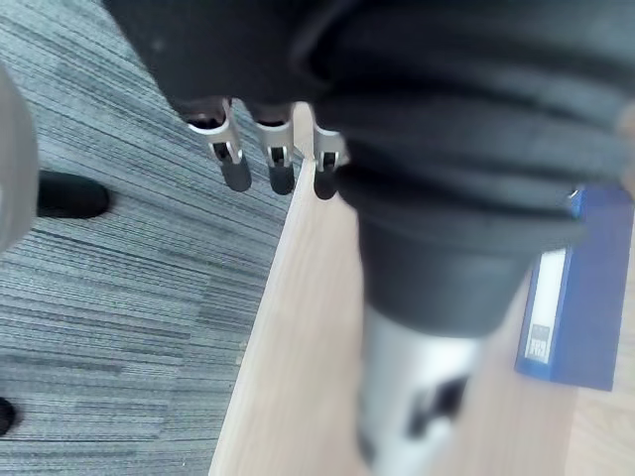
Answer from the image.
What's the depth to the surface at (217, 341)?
The camera is 23.2 inches from the surface at (217, 341).
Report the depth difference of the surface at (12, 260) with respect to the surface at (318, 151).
The surface at (12, 260) sits 11.0 inches further back.
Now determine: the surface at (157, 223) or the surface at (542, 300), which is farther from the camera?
Farther: the surface at (157, 223)
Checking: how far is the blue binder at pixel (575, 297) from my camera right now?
Roughly 13.5 inches.
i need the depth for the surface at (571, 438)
17.3 inches or so.
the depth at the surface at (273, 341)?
That's 22.9 inches.
